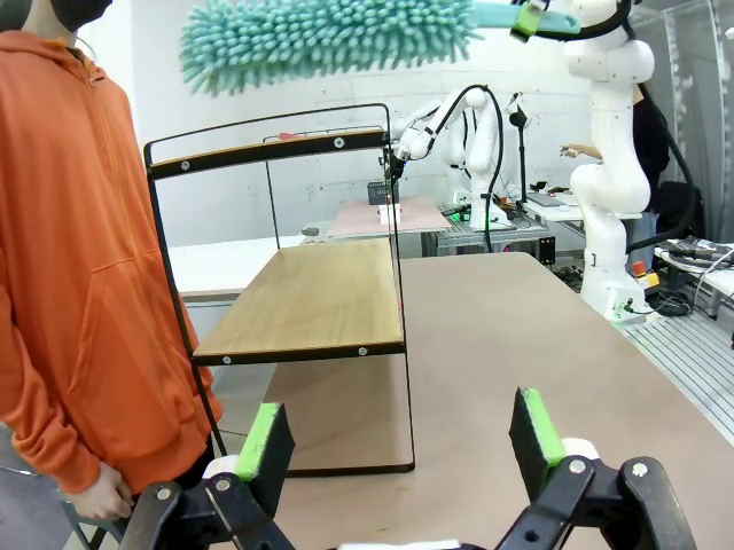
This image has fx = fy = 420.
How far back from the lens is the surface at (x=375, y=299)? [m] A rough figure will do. 0.46 m
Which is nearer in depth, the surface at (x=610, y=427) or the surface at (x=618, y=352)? The surface at (x=610, y=427)
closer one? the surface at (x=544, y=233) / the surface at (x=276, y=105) The surface at (x=544, y=233)
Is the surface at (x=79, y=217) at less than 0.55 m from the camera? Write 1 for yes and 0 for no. 1
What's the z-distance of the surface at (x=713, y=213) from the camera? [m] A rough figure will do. 2.73 m
